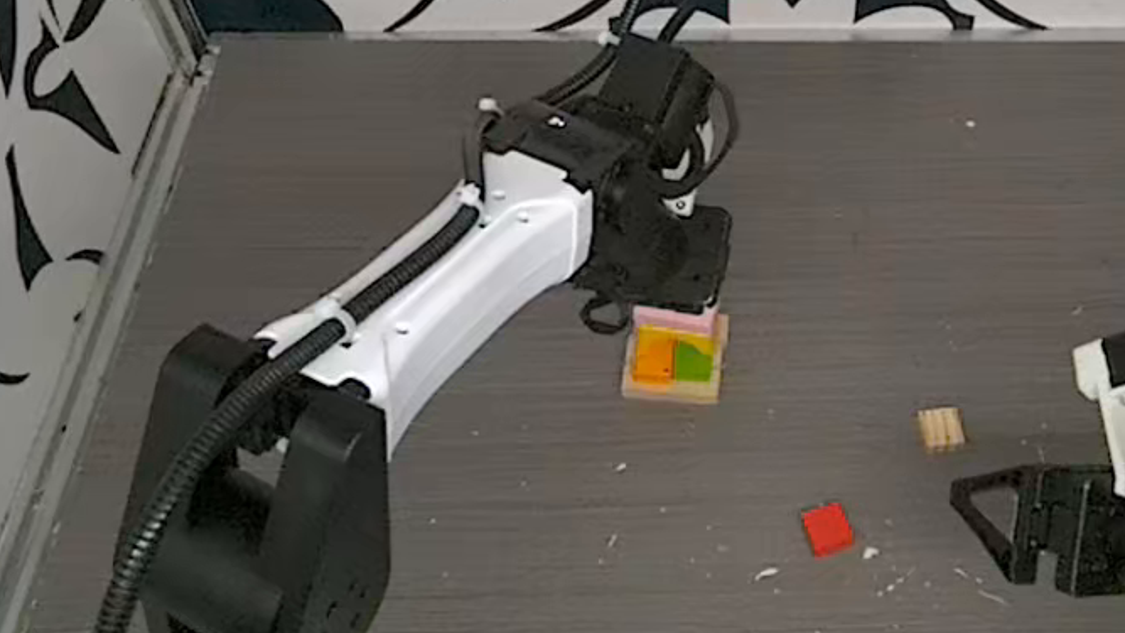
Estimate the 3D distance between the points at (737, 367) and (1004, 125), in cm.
37.8
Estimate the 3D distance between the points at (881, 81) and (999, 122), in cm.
12.7
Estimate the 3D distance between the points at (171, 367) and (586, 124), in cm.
24.7
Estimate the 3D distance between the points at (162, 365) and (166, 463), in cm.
3.8
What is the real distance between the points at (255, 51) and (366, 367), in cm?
84.2
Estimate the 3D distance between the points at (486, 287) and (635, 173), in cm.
11.8
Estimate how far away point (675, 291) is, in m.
0.819
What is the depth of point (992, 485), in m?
0.733
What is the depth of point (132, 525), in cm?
51.1
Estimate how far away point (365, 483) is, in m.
0.507
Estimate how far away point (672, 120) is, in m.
0.747
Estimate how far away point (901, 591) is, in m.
0.895
